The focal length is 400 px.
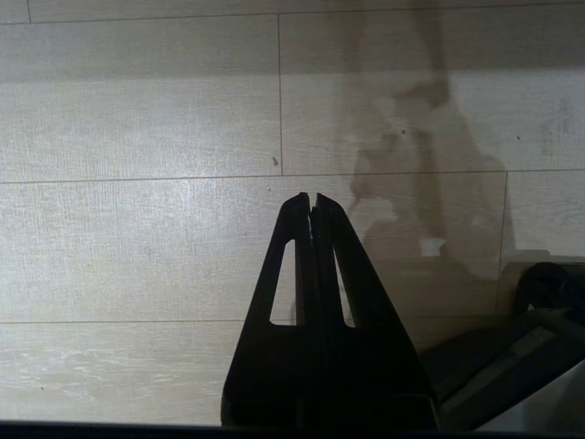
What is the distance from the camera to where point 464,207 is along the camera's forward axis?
519 millimetres

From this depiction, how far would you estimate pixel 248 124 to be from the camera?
0.496 m

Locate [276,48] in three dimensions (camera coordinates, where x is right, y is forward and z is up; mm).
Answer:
(-19, 481, 208)

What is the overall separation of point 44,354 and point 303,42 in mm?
552

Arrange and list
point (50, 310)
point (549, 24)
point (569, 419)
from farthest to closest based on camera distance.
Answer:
1. point (50, 310)
2. point (549, 24)
3. point (569, 419)

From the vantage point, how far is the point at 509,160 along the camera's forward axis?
1.670ft

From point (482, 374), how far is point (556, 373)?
0.202ft

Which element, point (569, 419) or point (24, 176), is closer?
point (569, 419)

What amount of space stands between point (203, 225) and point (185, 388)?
0.240 meters

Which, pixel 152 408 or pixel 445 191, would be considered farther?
pixel 152 408

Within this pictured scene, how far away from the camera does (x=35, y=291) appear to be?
1.734ft

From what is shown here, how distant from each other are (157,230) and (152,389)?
0.774 ft

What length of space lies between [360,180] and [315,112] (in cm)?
10.2

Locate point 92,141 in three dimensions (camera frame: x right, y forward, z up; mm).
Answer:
(-256, 495, 100)

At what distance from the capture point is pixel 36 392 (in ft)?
1.821

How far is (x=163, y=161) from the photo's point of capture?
502 millimetres

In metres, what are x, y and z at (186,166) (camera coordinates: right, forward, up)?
(-0.135, 0.503, 0.068)

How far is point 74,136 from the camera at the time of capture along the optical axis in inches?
19.44

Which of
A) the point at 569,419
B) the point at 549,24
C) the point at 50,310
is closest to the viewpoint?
the point at 569,419

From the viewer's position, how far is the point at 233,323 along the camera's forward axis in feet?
1.770

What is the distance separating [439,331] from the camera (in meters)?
0.549

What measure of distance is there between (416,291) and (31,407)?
0.581 meters

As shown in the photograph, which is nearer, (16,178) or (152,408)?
(16,178)
